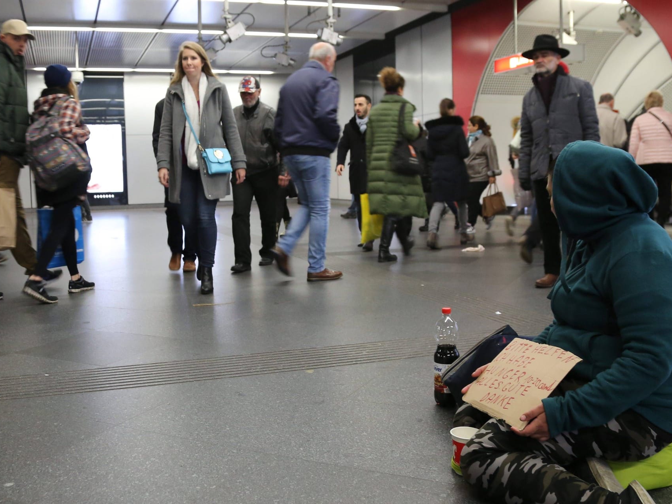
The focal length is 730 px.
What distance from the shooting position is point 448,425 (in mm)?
2805

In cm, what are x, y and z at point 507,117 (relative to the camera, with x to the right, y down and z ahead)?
(378, -296, 1604)

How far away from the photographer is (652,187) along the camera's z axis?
2.02 metres

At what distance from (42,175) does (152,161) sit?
18566mm

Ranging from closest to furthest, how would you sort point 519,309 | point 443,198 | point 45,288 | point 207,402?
point 207,402 < point 519,309 < point 45,288 < point 443,198

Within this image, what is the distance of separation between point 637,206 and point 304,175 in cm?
443

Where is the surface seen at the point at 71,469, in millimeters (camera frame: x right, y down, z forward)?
(-888, 729, 2438)

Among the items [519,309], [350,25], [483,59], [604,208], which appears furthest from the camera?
[350,25]

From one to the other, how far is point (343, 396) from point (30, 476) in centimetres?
131

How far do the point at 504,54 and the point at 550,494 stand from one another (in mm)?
14040

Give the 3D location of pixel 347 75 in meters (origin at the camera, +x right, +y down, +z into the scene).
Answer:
(0.35, -5.29, 21.73)

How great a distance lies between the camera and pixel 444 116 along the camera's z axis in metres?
9.21

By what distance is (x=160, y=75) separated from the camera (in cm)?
2334

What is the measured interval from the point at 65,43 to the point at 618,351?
18886mm

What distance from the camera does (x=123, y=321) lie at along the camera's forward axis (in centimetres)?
488

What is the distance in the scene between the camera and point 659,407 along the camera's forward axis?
204cm

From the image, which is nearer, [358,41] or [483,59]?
[483,59]

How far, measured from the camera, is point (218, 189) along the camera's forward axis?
583cm

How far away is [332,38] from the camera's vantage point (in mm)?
13531

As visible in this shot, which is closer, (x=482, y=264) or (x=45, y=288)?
(x=45, y=288)

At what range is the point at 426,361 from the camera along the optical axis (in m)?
3.73

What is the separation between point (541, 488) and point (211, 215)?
4.43 metres

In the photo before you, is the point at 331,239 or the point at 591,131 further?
the point at 331,239
